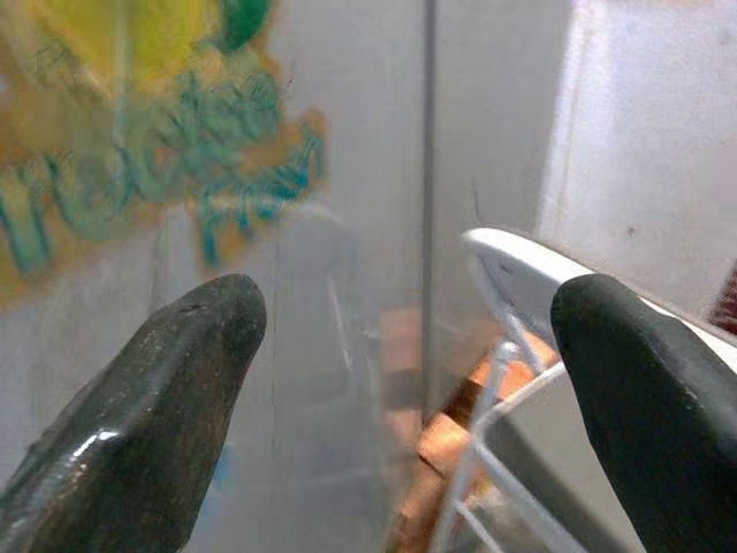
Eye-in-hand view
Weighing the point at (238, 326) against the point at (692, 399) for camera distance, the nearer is the point at (692, 399).
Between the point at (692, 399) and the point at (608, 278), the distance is 1.4 inches.
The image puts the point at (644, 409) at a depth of 2.7 inches.
